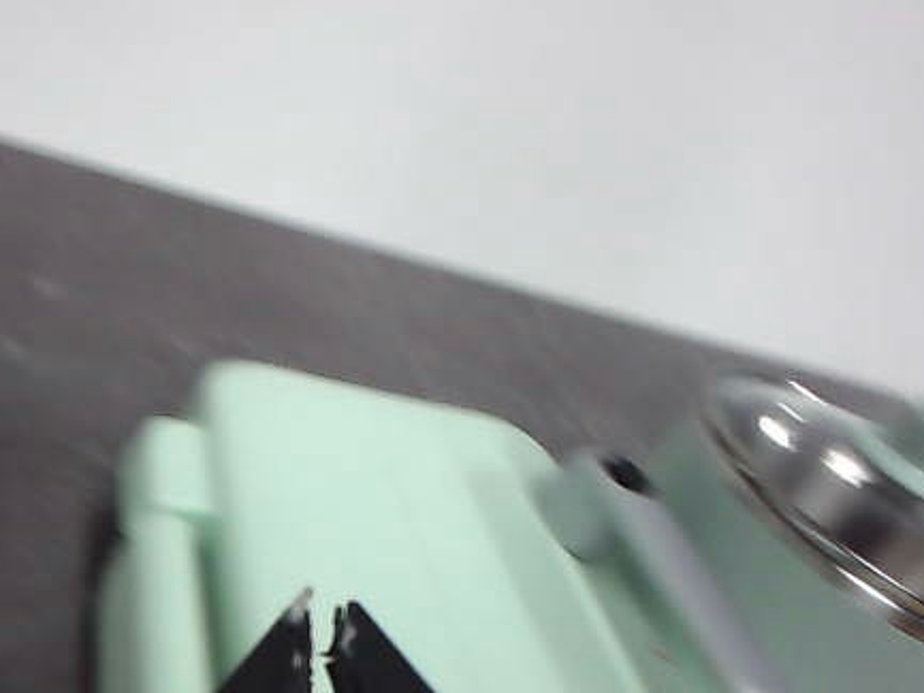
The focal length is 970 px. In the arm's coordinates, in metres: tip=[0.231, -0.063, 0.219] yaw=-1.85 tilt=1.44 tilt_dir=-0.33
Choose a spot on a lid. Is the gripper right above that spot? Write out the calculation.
Lid: at (869, 493)
Going straight down, the gripper lands: below the image
Error right in the image ≈ 0.236 m
Error up in the image ≈ 0.215 m
Image right, in the arm's axes = (cos(yaw), sin(yaw)) = (cos(-1.85), sin(-1.85)) = (-0.276, -0.961)
Image up, in the arm's axes = (-sin(yaw), cos(yaw)) = (0.961, -0.276)
Move = error right · image right + error up · image up = 0.236 · (-0.276, -0.961) + 0.215 · (0.961, -0.276) = (0.141, -0.286) m
Goal = tip + move = (0.231, -0.063) + (0.141, -0.286) = (0.372, -0.349) m
Distance to move = √(0.141² + (-0.286)²) = 0.319 m
Lined up (within 0.02 m)? 0.319 ≥ 0.02, so no
